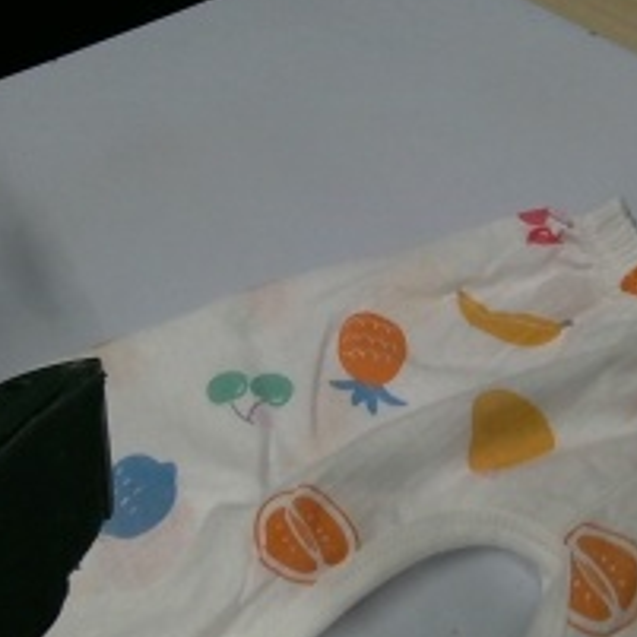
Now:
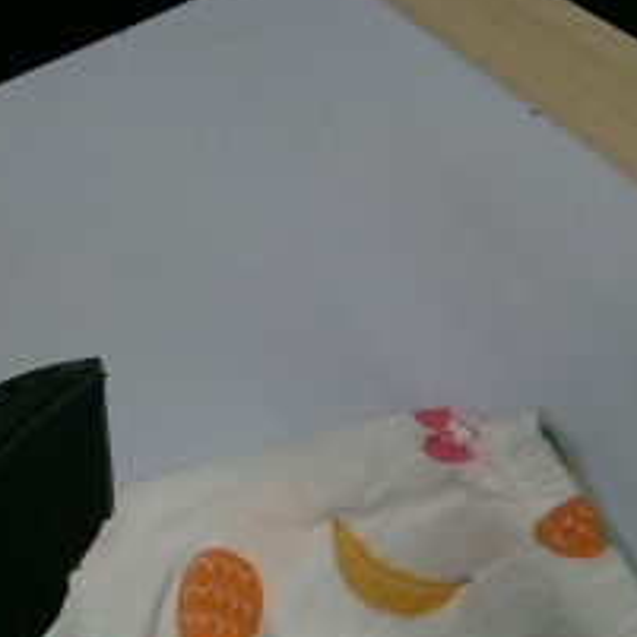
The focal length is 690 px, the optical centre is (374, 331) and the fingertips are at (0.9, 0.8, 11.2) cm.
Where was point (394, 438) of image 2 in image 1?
[504, 233]
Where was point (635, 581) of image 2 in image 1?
out of view
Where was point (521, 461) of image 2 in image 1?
[607, 236]
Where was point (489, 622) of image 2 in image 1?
[589, 345]
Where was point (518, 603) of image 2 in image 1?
[611, 331]
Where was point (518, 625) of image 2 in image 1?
[612, 343]
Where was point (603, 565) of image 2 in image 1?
out of view
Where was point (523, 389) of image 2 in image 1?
[604, 190]
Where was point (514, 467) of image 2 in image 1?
[602, 242]
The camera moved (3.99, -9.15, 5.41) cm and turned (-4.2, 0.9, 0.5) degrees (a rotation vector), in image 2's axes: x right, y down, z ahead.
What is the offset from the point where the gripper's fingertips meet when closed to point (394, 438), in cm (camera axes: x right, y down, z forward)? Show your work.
Same point in image 1: (504, 233)
Lens distortion: small
Without the rotation = (504, 233) rotated by (4.2, -0.9, -0.5) degrees = (493, 180)
Parallax in y = 180 - 438 = -258 px
Pixels from centre = 180 - 331 = -151 px
Depth = (focal length * move down - pixels from centre * move ahead) / parallax = (690 * (-9.15) - (-151) * 5.41) / (-258) = (-6313.5 - (-816.91)) / (-258) = -5496.59 / (-258) = 21.3 cm
Right of the camera = (x - centre x) * depth / focal length = (394 - 374) * 21.3 / 690 = 0.6 cm
Down from the camera = (y - centre y) * depth / focal length = (438 - 331) * 21.3 / 690 = 3.3 cm
From the fingertips = (right, down, depth) - fingertips = (0.6, 3.3, 21.3) - (0.9, 0.8, 11.2) = (-0.3, 2.5, 10.1) cm
Would closing now pinch that exact spot? no
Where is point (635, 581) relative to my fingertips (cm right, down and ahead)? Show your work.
Same point in image 1: out of view, so can't triangulate
Depth: about 17.8 cm
Right of the camera = (x - centre x) * depth / focal length = (635 - 374) * 17.8 / 690 = 6.7 cm
Down from the camera = (y - centre y) * depth / focal length = (581 - 331) * 17.8 / 690 = 6.4 cm
From the fingertips = (right, down, depth) - fingertips = (6.7, 6.4, 17.8) - (0.9, 0.8, 11.2) = (5.8, 5.6, 6.6) cm
Would closing now pinch that exact spot? no
